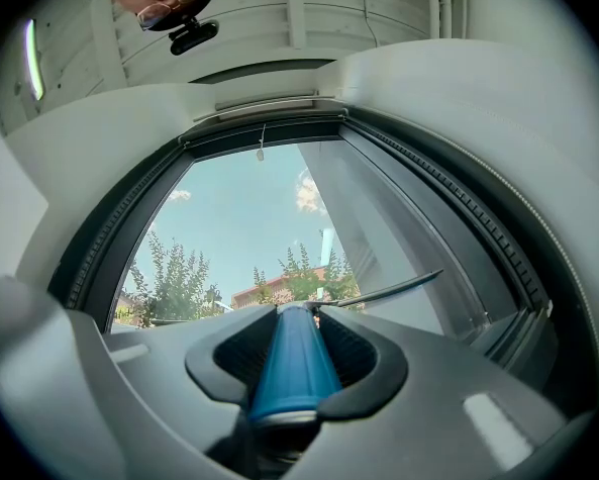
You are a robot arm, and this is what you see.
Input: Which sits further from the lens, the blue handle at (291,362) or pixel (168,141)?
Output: Pixel (168,141).
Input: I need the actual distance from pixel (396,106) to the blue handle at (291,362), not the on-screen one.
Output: About 57.2 cm.
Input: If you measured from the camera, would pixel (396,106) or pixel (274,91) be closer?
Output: Pixel (396,106).
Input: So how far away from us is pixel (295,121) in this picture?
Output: About 47.7 cm.
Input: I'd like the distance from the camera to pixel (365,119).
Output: About 41.4 cm.
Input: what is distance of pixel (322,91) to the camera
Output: About 75.8 cm.
